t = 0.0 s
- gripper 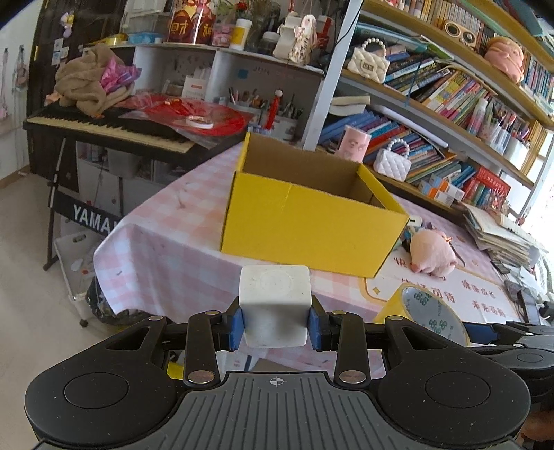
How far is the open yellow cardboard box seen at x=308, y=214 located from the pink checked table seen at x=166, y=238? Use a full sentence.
In the real scene, the open yellow cardboard box seen at x=308, y=214 and the pink checked table seen at x=166, y=238 are separated by 19.5 cm, point to point.
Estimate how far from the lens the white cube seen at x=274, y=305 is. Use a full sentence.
The white cube seen at x=274, y=305 lies at roughly 12.1 cm from the camera.
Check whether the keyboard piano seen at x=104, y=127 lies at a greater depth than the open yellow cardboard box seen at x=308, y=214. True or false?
true
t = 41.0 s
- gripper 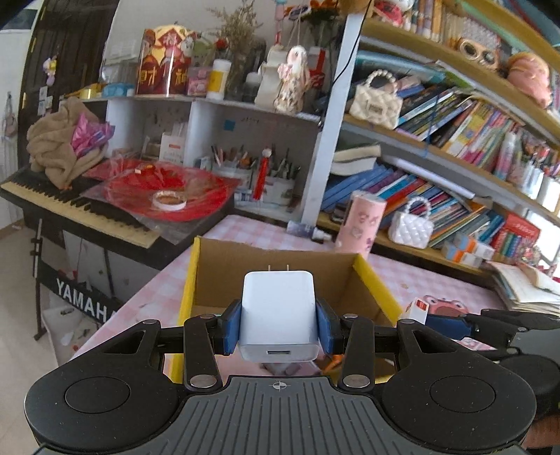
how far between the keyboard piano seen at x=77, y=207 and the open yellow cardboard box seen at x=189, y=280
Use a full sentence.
The distance of the keyboard piano seen at x=77, y=207 from the open yellow cardboard box seen at x=189, y=280 is about 53.5 cm.
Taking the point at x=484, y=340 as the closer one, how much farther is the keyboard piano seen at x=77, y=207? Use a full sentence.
Seen from the camera, the keyboard piano seen at x=77, y=207 lies further off than the point at x=484, y=340 by about 37.7 cm.
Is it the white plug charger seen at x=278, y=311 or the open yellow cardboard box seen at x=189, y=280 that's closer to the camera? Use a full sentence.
From the camera's viewpoint, the closer of the white plug charger seen at x=278, y=311 and the open yellow cardboard box seen at x=189, y=280 is the white plug charger.
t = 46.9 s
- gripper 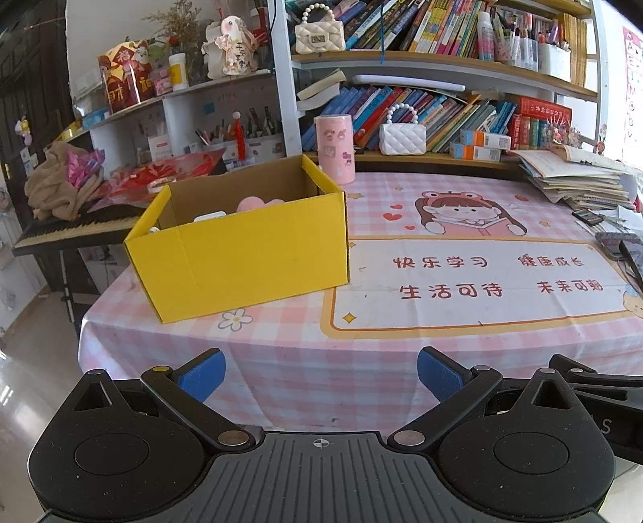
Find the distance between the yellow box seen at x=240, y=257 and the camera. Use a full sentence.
From where the picture was taken, the yellow box seen at x=240, y=257 is about 30.7 cm away.
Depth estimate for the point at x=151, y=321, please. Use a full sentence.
The depth at the point at x=151, y=321 is 33.4 cm.
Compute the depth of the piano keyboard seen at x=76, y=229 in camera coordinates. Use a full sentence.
The estimated depth of the piano keyboard seen at x=76, y=229 from the camera is 65.7 cm.
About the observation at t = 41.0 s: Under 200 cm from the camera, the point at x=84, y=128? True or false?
true
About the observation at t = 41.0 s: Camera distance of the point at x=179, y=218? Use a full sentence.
The distance between the camera and the point at x=179, y=218 comes out to 51.2 cm.
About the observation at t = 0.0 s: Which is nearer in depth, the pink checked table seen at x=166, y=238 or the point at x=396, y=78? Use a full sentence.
In the depth comparison of the pink checked table seen at x=166, y=238 and the point at x=396, y=78, the closer one is the pink checked table seen at x=166, y=238.
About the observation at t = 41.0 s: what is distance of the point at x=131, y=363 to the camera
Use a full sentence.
The point at x=131, y=363 sits 6.1 cm from the camera.
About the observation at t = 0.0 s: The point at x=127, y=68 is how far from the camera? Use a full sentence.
By my estimate, the point at x=127, y=68 is 75.9 cm from the camera.
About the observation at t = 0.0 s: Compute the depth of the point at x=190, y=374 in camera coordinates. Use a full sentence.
Looking through the camera, the point at x=190, y=374 is about 6.0 cm away.
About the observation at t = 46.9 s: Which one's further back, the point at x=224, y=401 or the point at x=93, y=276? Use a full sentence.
Looking at the point at x=224, y=401 and the point at x=93, y=276, the one further back is the point at x=93, y=276.
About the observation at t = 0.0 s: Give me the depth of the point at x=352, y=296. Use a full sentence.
The point at x=352, y=296 has a depth from the camera of 34.2 cm.
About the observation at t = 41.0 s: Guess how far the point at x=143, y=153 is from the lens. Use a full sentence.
The range from the camera to the point at x=143, y=153 is 90.6 cm.
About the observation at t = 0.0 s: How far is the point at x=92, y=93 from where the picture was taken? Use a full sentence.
Relative to the camera, the point at x=92, y=93 sits at a depth of 65.4 cm.
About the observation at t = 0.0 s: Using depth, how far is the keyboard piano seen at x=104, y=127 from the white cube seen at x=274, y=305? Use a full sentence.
The estimated distance from the white cube seen at x=274, y=305 to the keyboard piano seen at x=104, y=127 is 81.2 cm.
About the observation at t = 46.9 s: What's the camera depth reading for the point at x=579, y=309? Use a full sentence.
Looking through the camera, the point at x=579, y=309 is about 28.1 cm away.
